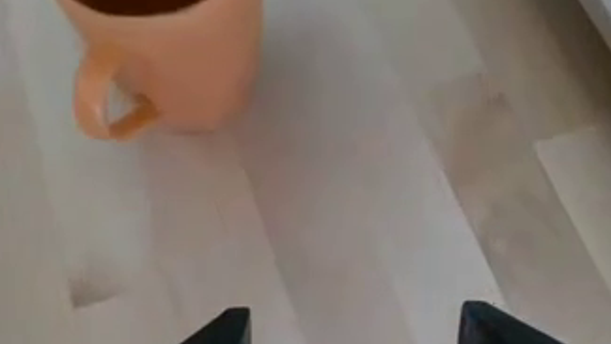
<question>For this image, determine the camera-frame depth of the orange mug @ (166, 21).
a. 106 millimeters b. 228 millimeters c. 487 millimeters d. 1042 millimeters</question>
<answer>b</answer>
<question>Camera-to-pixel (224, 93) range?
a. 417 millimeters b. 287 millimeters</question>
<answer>b</answer>
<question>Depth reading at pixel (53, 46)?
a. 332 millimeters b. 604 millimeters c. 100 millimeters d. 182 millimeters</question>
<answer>a</answer>
